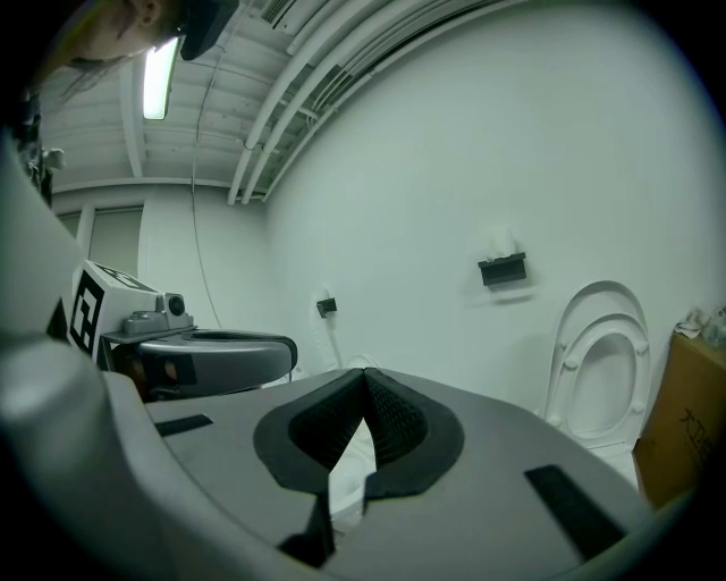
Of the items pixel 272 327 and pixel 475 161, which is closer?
pixel 475 161

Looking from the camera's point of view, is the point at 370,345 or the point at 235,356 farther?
the point at 370,345

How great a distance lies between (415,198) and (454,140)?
0.342 meters

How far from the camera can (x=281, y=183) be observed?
1.714 metres

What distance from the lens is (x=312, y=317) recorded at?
1321 mm

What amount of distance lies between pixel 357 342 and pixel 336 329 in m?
0.236

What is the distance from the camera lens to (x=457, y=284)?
71.1 cm

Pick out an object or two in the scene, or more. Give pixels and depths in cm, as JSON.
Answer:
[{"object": "small black holder", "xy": [504, 269], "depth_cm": 54.9}]

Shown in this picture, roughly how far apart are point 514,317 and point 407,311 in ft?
1.657

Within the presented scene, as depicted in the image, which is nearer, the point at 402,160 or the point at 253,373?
the point at 253,373

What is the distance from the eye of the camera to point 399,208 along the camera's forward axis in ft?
2.773

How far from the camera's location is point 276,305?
202.8 centimetres

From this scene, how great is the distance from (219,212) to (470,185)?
2.587m

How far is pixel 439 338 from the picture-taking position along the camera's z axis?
0.796m

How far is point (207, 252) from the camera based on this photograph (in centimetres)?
156.3

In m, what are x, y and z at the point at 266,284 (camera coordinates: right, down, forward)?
(-1.241, -0.047, 1.993)

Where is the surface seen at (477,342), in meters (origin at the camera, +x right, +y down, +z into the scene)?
(0.508, 0.245, 0.677)

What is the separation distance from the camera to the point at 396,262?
0.906 meters
